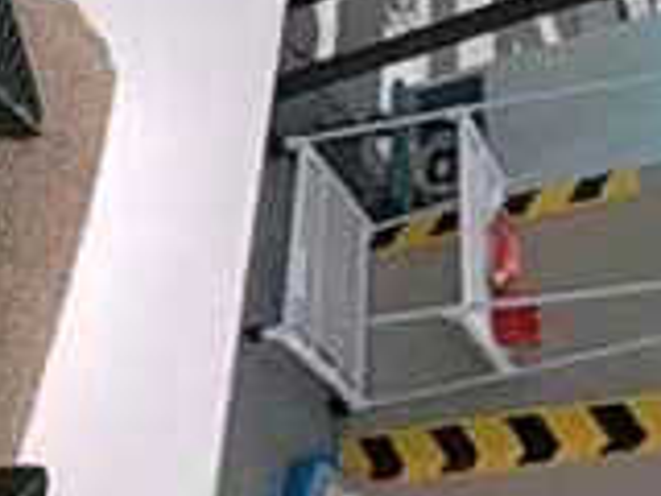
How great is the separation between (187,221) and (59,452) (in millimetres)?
123

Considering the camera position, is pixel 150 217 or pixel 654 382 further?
pixel 654 382

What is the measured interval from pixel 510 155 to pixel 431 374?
26.65 inches

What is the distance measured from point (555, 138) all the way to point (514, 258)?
21.41 inches

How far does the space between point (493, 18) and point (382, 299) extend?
2.545ft

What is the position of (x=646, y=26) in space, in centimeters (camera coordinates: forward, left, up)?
(249.2, -88.3, 61.5)

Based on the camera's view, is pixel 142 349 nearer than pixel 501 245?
Yes

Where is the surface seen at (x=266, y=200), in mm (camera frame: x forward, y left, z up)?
(2170, 150, 111)

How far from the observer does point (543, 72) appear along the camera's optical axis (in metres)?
2.567

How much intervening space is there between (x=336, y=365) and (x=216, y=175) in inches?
69.23

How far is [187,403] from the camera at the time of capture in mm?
339

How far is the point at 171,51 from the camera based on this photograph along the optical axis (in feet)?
1.271

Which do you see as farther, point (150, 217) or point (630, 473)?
point (630, 473)

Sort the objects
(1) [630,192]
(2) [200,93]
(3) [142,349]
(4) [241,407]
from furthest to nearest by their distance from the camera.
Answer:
(1) [630,192]
(4) [241,407]
(2) [200,93]
(3) [142,349]

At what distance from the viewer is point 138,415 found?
31.2 cm

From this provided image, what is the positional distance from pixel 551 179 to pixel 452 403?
665mm

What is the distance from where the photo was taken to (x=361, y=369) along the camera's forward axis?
2231 mm

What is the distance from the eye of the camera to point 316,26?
265.6cm

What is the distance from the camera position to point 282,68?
7.760 ft

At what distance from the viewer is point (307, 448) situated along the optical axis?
2090 mm

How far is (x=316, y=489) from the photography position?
6.375ft

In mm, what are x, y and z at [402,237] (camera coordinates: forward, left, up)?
(2445, -200, 26)

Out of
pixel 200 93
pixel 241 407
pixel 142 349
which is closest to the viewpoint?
pixel 142 349
